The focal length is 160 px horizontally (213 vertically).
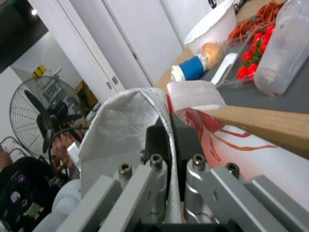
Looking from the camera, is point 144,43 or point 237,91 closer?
point 237,91

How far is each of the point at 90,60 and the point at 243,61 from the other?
92.3 centimetres

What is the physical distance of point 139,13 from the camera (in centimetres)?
123.8

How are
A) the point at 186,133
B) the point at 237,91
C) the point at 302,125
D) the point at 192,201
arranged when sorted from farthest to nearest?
the point at 237,91 > the point at 302,125 > the point at 186,133 > the point at 192,201

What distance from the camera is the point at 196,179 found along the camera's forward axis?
0.09 meters

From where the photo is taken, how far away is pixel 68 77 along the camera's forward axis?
4591 millimetres

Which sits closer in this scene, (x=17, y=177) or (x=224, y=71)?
(x=224, y=71)

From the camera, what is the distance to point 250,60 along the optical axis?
395 mm

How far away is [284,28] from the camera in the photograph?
28.3cm

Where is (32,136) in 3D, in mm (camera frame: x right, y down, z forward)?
(-906, 112, 1140)

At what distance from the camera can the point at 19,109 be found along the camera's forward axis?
107.7 cm

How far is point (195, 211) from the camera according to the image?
93 mm

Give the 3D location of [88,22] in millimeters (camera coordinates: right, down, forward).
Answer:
(-481, -509, 1112)

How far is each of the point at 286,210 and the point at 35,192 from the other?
5.163 feet

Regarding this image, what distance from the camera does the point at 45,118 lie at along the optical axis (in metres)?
1.11

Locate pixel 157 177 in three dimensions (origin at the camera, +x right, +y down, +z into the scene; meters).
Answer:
(0.001, 0.026, 0.090)

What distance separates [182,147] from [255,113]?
10.59 inches

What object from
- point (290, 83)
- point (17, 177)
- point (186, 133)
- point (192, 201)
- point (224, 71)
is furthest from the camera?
point (17, 177)

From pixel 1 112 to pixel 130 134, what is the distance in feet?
12.11

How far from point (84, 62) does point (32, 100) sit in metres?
0.40

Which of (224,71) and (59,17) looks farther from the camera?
(59,17)

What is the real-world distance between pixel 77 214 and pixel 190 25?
132.8 centimetres

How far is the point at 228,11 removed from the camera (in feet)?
1.81
